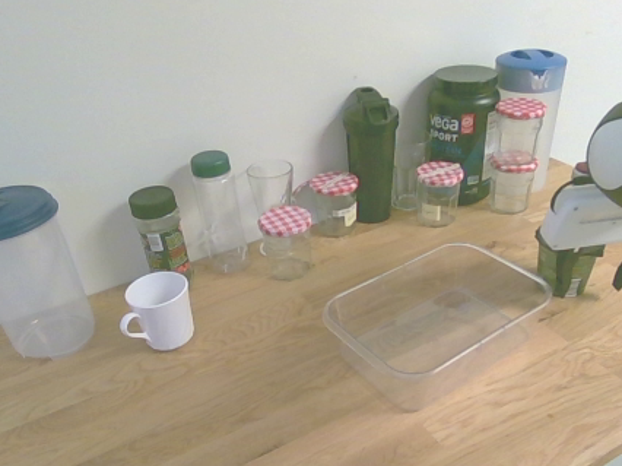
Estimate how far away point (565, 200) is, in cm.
67.7
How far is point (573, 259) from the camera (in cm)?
74.2
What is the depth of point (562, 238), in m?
0.703
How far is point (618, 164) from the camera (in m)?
0.522
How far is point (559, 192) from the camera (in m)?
0.671
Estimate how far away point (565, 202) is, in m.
0.677
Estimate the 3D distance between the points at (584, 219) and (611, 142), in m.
0.179
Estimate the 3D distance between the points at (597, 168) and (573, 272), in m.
0.241
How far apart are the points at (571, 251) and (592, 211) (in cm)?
6.8
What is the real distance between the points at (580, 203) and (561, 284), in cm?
15.1
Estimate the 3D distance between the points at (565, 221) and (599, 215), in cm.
4.5
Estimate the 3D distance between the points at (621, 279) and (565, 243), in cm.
15.3
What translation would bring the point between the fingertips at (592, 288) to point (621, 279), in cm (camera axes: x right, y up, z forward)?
3.9, 1.2, -0.5
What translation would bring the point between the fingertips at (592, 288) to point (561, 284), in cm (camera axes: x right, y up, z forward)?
-5.0, 0.6, -1.6
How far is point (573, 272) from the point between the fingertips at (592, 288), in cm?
6.8
